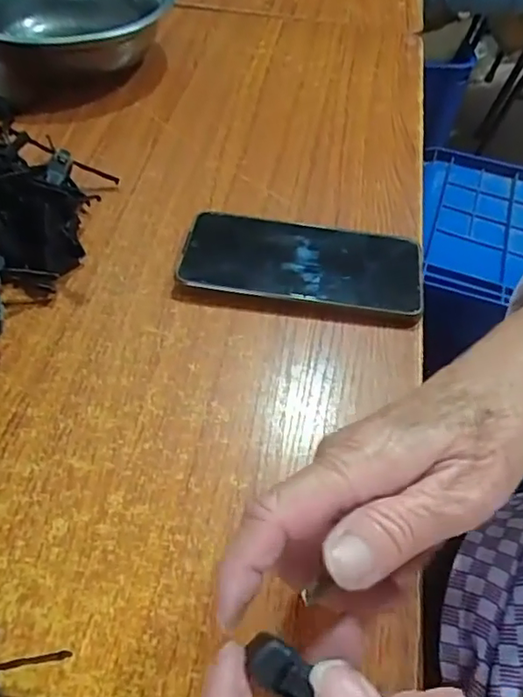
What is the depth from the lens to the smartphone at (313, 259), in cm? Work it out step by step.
Opposite edges: (181, 250), (422, 282)
Real size across the view ≈ 17.0 cm
Apparent size = sqrt((422 - 181)^2 + (282 - 250)^2) = 243 px
Focal length ≈ 560 px
Depth = focal length * real size / apparent size = 560 * 17.0 / 243 = 39.2 cm
